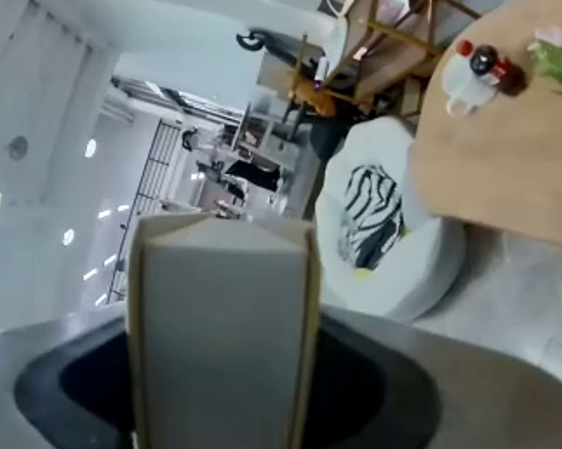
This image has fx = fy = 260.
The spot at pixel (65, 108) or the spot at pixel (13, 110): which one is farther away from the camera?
The spot at pixel (65, 108) sits farther back.
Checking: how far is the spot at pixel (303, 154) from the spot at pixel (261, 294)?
I'd say 9.3 ft.
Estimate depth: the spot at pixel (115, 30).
Estimated at 5.5 ft.
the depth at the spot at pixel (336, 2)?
About 4.4 ft.
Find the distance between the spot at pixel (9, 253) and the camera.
I'd estimate 6.2 ft.
